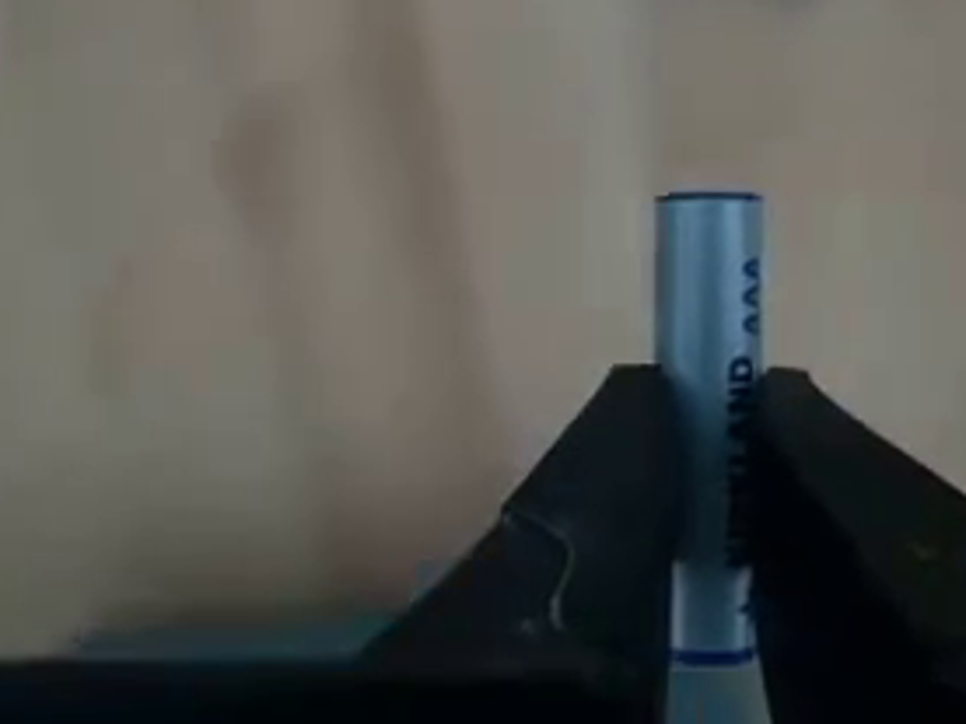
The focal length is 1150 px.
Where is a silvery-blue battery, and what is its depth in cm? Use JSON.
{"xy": [705, 222], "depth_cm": 10.4}
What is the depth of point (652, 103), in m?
0.236
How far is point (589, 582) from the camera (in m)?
0.065
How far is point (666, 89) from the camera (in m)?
0.235
